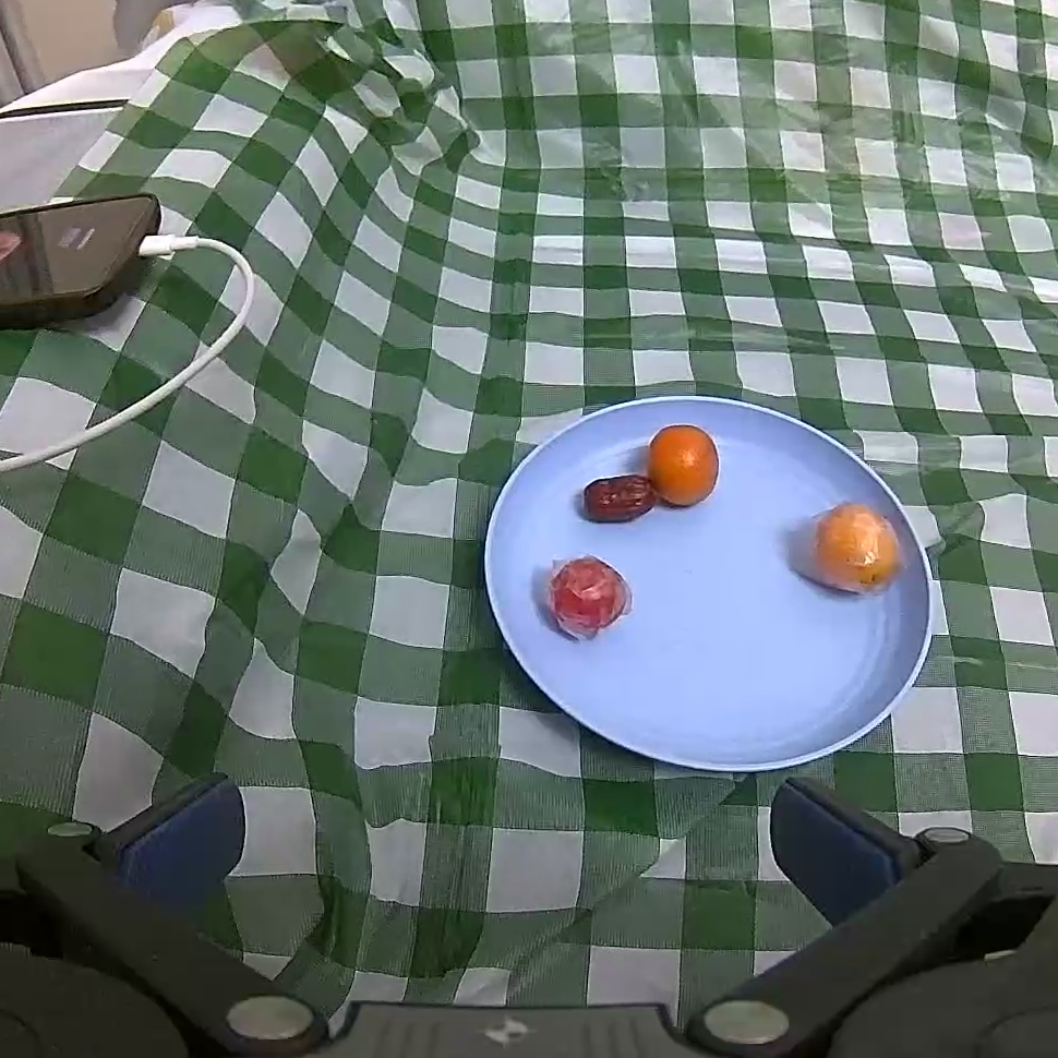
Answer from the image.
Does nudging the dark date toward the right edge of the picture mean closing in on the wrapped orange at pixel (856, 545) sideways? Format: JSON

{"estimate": "yes"}

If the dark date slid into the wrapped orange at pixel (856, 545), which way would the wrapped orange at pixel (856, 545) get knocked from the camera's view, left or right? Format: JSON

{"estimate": "right"}

